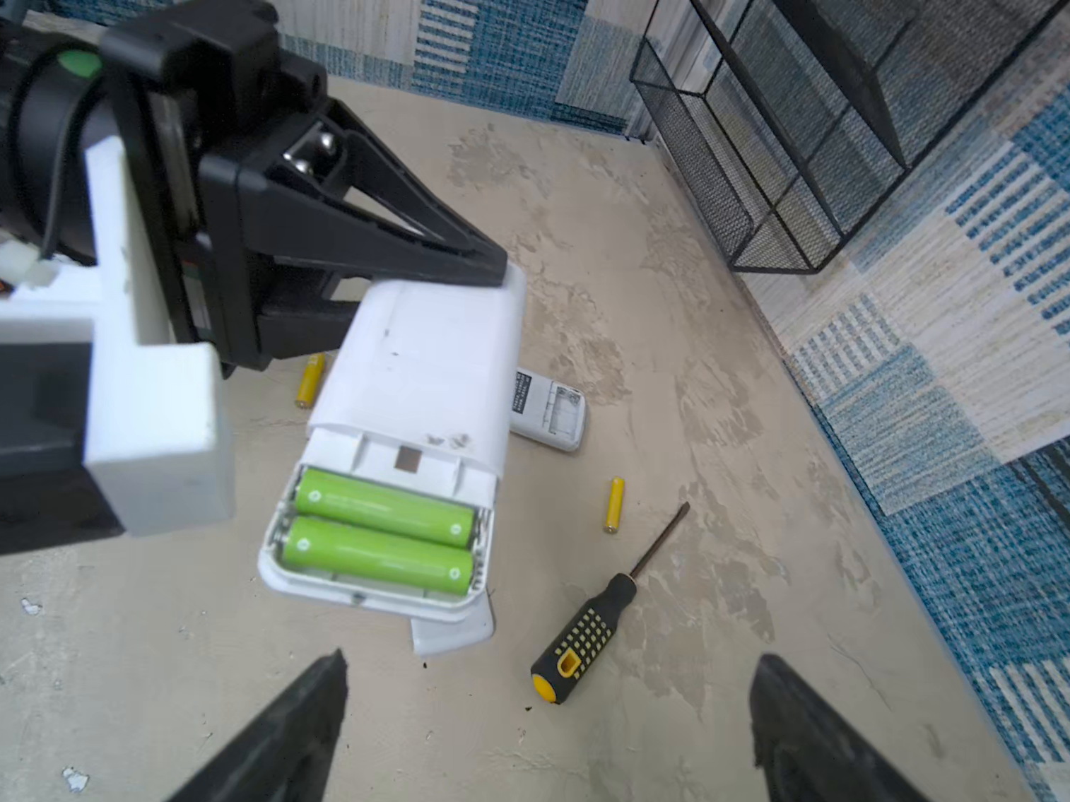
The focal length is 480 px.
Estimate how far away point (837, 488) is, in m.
0.480
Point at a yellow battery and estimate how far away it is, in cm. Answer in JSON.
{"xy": [619, 484], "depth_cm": 38.0}
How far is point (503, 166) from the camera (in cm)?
56.4
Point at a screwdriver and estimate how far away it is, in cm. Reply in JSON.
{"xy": [567, 658], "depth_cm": 28.2}
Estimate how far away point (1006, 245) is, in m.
0.408
